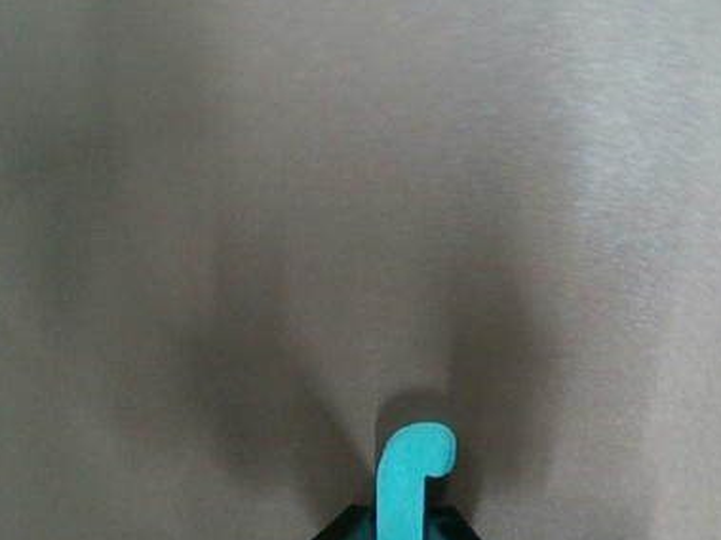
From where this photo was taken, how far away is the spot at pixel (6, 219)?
around 15.4 cm
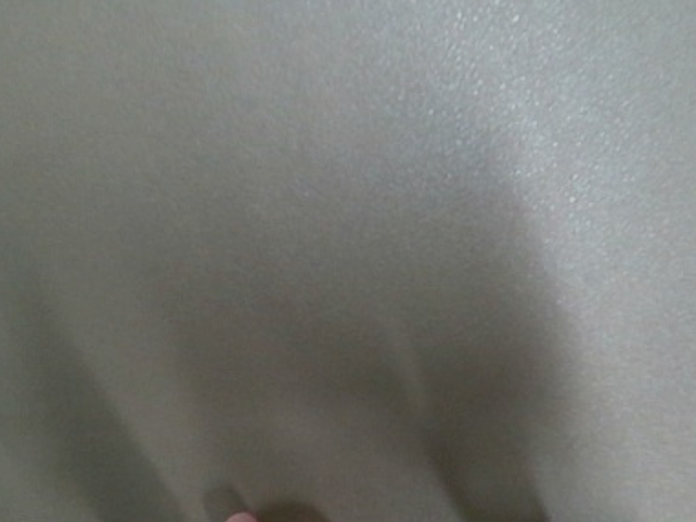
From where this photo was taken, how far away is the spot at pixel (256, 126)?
around 14.4 cm
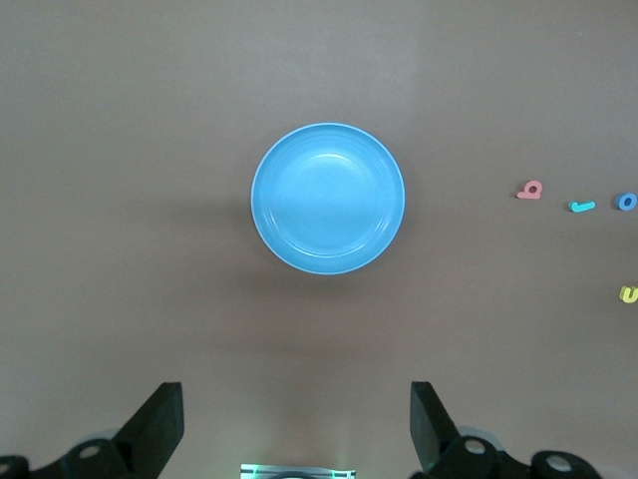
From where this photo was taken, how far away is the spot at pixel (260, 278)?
around 54.9 cm
